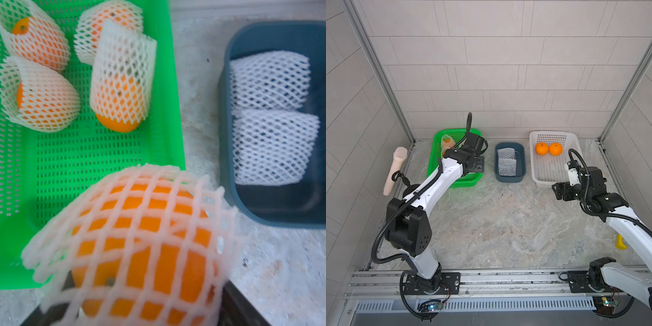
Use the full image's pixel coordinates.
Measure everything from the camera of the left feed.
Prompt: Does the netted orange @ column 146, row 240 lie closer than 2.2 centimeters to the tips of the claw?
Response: no

